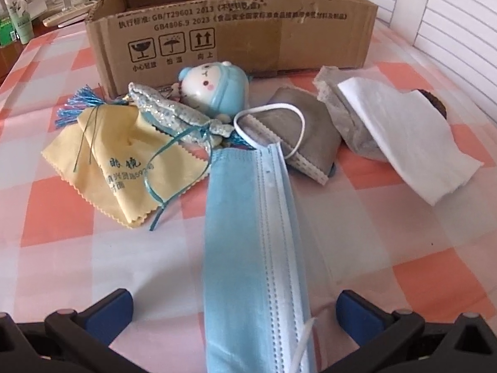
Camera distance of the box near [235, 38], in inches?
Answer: 8.9 in
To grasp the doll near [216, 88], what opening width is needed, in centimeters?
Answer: 4.6 cm
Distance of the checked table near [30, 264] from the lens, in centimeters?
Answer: 15.9 cm
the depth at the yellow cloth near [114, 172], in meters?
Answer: 0.178 m
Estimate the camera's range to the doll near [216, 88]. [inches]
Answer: 7.6 in
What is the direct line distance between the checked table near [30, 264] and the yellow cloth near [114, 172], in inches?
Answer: 3.1 in
